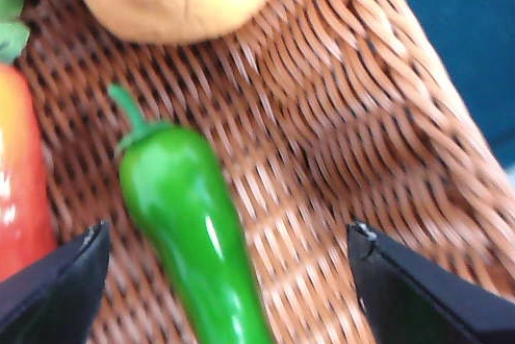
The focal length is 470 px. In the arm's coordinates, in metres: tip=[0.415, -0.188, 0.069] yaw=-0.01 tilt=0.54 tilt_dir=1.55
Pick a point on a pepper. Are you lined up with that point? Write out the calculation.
Pepper: pixel (192, 255)
Spot straight below the gripper: (230, 235)
Error right in the picture ≈ -0.012 m
Error up in the picture ≈ -0.006 m
Picture right, in the arm's axes = (cos(yaw), sin(yaw)) = (cos(-0.01), sin(-0.01)) = (1.000, -0.010)
Picture up, in the arm's axes = (-sin(yaw), cos(yaw)) = (0.010, 1.000)
Move = error right × picture right + error up × picture up = -0.012 × (1.000, -0.010) + (-0.006) × (0.010, 1.000) = (-0.012, -0.006) m
Goal = tip + move = (0.415, -0.188) + (-0.012, -0.006) = (0.403, -0.194) m
Distance to move = √((-0.012)² + (-0.006)²) = 0.013 m
Lined up (within 0.02 m)? 0.013 < 0.02, so yes
